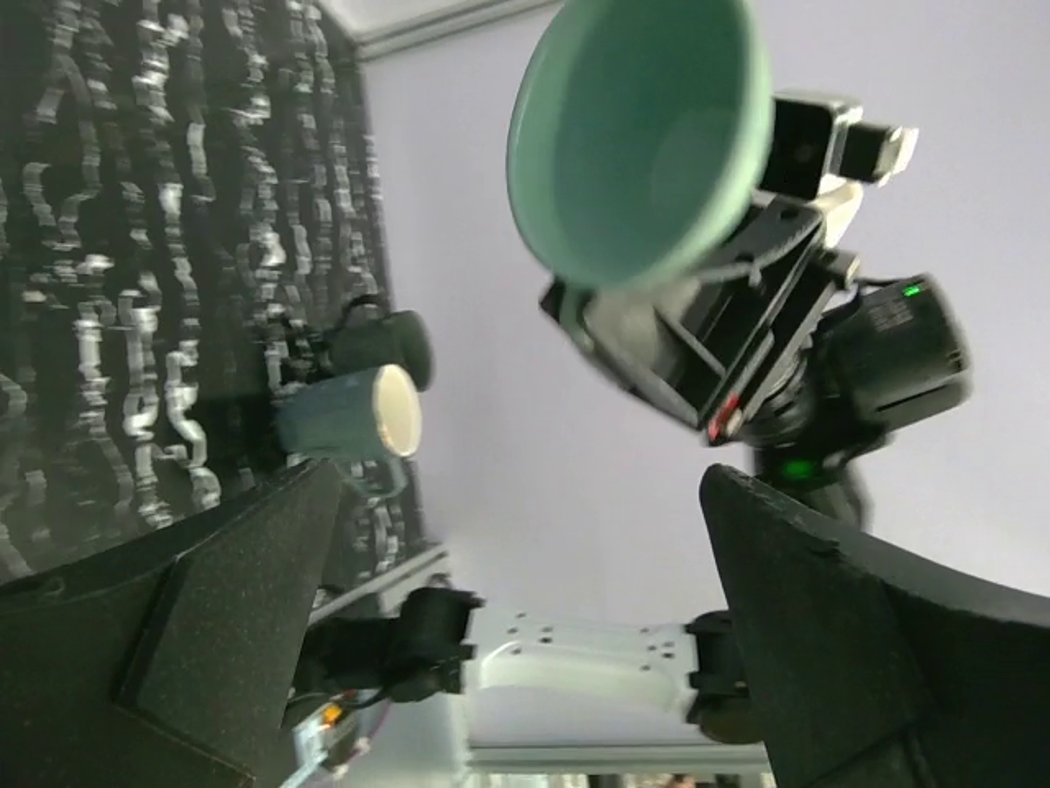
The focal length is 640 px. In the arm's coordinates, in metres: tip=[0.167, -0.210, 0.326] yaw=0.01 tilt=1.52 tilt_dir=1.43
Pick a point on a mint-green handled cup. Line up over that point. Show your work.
Mint-green handled cup: pixel (640, 140)
Spot straight below the gripper: left of the image
Offset right in the image ≈ 0.009 m
Offset up in the image ≈ 0.122 m
Image right, in the arm's axes = (cos(yaw), sin(yaw)) = (cos(0.01), sin(0.01)) = (1.000, 0.010)
Image up, in the arm's axes = (-sin(yaw), cos(yaw)) = (-0.010, 1.000)
Move = offset right × image right + offset up × image up = 0.009 × (1.000, 0.010) + 0.122 × (-0.010, 1.000) = (0.008, 0.122) m
Target = tip + move = (0.167, -0.210) + (0.008, 0.122) = (0.175, -0.088) m
Length of the move = √(0.008² + 0.122²) = 0.122 m
Already lined up (within 0.02 m)? 0.122 ≥ 0.02, so no
